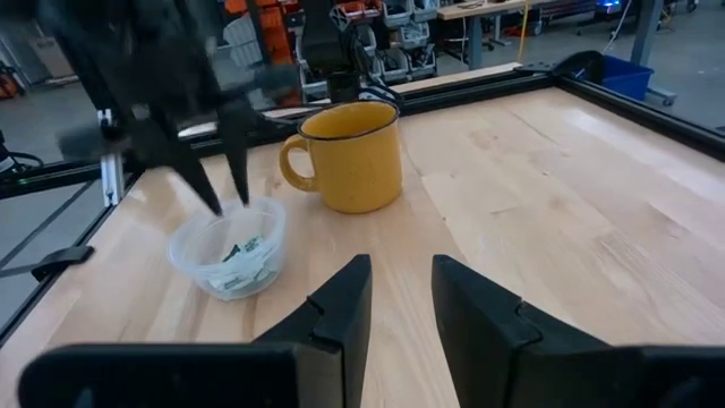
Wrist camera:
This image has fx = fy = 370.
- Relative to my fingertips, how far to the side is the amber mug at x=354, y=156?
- Should be 22 millimetres left.
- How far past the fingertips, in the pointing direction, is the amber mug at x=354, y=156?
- 262 millimetres along the approach axis.
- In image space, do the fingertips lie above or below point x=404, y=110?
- In the image, the fingertips are below point x=404, y=110.
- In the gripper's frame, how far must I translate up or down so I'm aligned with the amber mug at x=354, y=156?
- Move 25 millimetres down.
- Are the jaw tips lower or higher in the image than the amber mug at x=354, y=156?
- In the image, the jaw tips appear lower than the amber mug at x=354, y=156.
